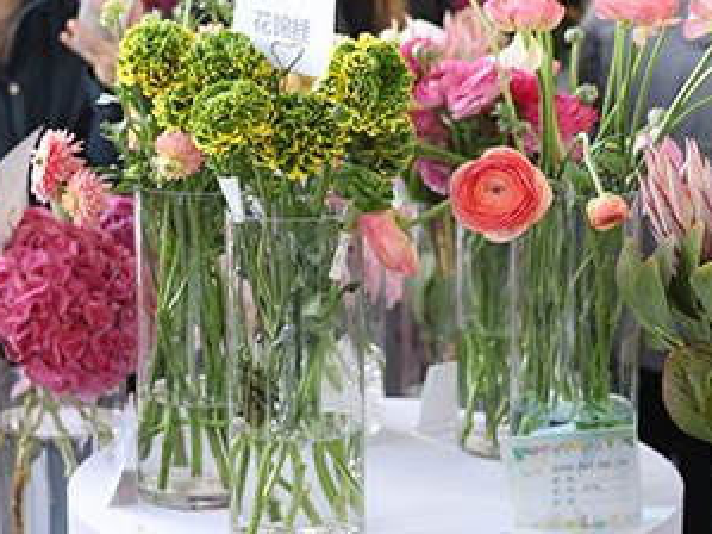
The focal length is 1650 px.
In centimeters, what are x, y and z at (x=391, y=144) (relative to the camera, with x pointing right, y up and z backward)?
(3, 9, -117)

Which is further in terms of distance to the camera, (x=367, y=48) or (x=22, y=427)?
(x=22, y=427)

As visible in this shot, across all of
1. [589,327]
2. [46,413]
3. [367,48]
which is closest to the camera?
[367,48]

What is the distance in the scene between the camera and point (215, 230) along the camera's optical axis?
50.3 inches

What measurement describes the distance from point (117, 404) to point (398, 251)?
0.35 metres

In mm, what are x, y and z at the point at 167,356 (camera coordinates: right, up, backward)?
(-148, -71, -1308)

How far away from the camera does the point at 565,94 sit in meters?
1.41

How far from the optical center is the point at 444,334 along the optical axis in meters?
1.54

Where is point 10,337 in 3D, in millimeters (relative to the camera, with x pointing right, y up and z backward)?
(-287, -59, -1386)

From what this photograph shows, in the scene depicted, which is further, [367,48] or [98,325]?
[98,325]

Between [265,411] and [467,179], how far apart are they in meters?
0.22

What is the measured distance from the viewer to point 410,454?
1.47m

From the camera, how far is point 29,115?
8.20 ft

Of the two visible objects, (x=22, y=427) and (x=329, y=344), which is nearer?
(x=329, y=344)

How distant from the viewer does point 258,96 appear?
3.51 ft

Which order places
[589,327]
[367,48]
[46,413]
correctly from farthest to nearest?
[46,413] > [589,327] > [367,48]

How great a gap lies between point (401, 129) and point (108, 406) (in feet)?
1.58

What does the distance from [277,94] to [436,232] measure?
44cm

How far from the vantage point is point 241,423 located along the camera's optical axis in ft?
3.94

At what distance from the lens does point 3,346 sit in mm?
1480

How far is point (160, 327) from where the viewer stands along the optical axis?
1307mm

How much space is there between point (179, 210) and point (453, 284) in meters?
0.35

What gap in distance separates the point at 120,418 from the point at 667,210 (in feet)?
1.86
